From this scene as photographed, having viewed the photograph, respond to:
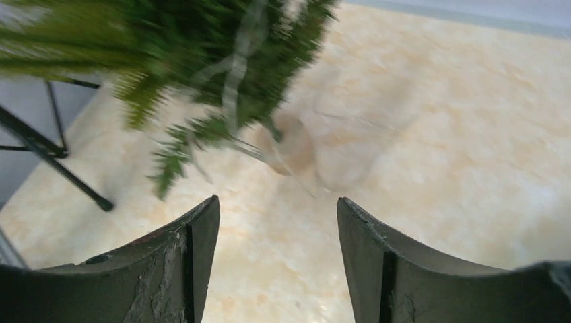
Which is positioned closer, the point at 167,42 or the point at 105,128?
the point at 167,42

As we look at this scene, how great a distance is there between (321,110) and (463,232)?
0.253 metres

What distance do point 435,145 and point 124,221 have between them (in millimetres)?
499

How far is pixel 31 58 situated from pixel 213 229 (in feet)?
0.409

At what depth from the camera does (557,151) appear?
1.098 ft

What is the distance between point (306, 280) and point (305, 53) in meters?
0.271

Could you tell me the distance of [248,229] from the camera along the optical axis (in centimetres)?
41.5

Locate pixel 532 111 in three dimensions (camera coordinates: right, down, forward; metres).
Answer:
(0.309, -0.065, 0.360)

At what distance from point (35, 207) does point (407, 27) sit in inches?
30.20

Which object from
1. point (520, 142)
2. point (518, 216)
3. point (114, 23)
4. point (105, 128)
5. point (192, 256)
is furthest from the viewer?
point (105, 128)

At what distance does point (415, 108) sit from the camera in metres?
0.409

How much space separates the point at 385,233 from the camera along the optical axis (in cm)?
9.6

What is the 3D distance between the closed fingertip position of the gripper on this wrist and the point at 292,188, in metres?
0.271

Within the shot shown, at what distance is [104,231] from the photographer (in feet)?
1.624

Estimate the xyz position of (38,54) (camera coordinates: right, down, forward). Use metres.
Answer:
(-0.123, -0.055, 0.144)

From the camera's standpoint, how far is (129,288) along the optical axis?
6.1 centimetres

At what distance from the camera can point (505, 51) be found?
1.314 feet

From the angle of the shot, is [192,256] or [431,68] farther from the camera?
[431,68]

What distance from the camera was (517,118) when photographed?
361 mm

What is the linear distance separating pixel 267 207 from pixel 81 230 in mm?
355

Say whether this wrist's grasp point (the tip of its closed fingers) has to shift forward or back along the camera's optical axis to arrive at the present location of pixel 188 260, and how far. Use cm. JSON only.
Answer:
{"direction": "back", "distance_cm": 5.1}

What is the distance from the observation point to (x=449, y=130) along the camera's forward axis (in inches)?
15.03

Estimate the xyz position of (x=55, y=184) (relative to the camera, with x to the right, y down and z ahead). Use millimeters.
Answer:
(-465, 42, 581)

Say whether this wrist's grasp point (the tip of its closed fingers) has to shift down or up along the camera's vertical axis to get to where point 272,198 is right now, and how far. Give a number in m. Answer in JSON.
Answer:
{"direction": "down", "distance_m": 0.031}

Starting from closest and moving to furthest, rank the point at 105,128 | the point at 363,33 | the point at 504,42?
1. the point at 504,42
2. the point at 363,33
3. the point at 105,128

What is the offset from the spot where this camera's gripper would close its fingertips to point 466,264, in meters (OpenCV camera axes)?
(0.050, 0.005, -0.076)

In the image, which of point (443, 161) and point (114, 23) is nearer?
point (114, 23)
